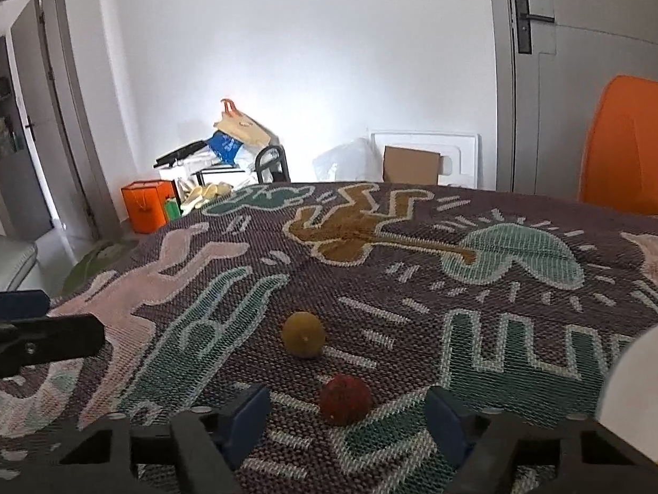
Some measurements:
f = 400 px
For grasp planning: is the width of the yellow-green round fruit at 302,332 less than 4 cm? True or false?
true
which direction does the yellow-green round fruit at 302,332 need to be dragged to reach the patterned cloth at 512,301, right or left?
right
